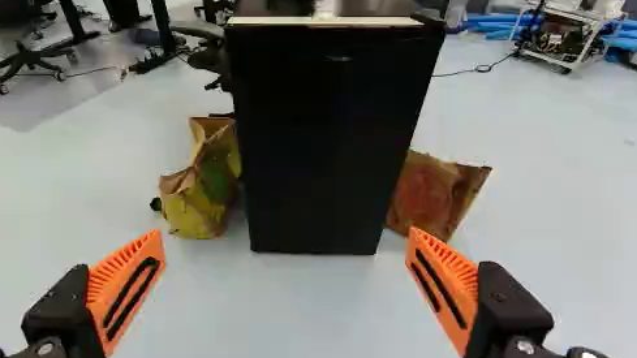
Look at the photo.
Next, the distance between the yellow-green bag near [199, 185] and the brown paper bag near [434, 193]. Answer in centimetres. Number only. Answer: 84.2
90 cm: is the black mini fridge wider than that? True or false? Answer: False.
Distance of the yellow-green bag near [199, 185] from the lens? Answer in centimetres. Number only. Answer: 113.6
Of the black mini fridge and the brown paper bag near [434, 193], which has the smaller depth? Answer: black mini fridge
